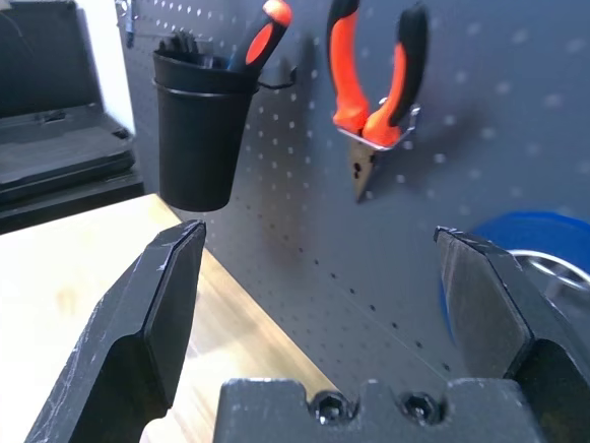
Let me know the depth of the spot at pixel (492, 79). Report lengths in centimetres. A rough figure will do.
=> 21 cm from the camera.
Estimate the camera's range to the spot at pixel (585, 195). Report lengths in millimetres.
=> About 193 mm.
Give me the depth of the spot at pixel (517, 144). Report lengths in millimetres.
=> It's about 211 mm away.
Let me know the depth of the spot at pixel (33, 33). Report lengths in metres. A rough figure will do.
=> It's roughly 1.26 m from the lens.
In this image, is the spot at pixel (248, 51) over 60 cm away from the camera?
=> No
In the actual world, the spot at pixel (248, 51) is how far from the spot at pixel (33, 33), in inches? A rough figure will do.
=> Straight line: 53 in.
